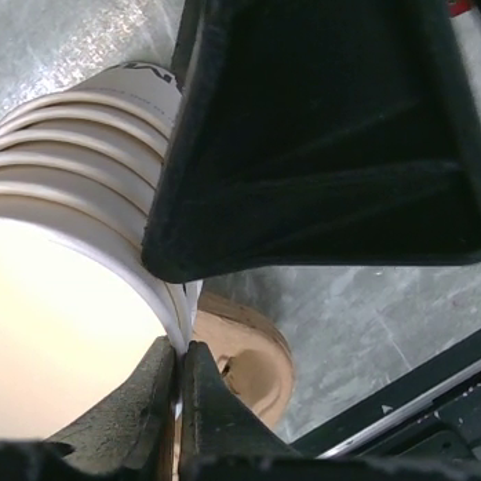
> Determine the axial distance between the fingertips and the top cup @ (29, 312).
The top cup @ (29, 312) is 2.7 cm ahead.
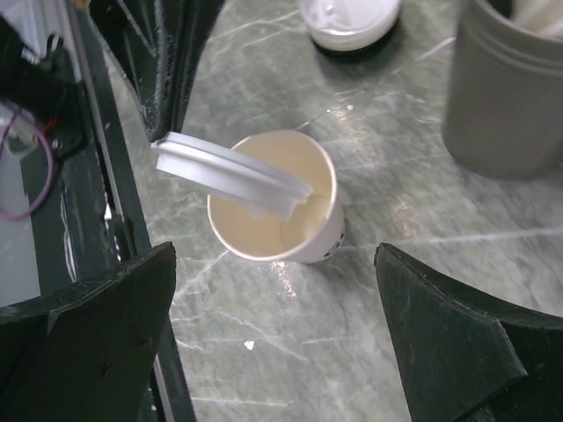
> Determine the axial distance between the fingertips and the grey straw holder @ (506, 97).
The grey straw holder @ (506, 97) is 8.6 cm ahead.
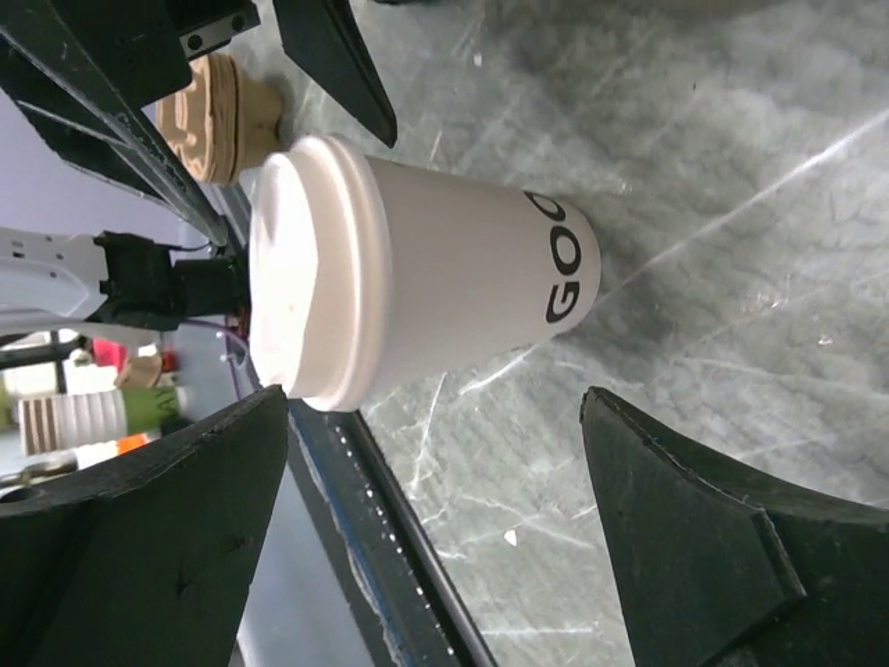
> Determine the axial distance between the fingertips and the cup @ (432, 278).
The cup @ (432, 278) is 3.3 cm ahead.
